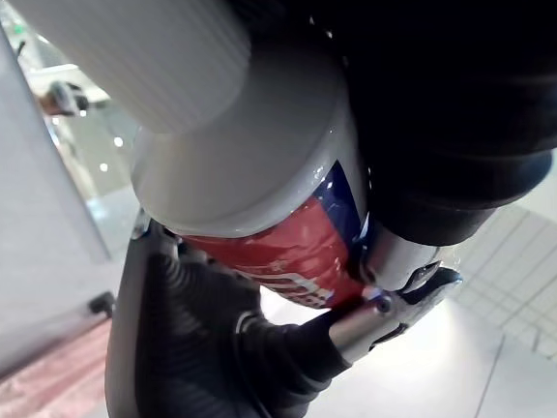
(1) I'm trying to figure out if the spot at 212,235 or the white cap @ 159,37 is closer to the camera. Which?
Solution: the white cap @ 159,37
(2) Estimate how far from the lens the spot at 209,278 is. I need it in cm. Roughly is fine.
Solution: about 15 cm
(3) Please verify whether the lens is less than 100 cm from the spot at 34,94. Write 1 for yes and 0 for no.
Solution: 1
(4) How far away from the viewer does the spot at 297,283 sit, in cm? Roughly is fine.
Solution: about 10 cm
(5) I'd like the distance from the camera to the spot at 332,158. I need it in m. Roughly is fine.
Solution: about 0.07 m
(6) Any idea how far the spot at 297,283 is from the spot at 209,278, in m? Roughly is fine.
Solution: about 0.06 m
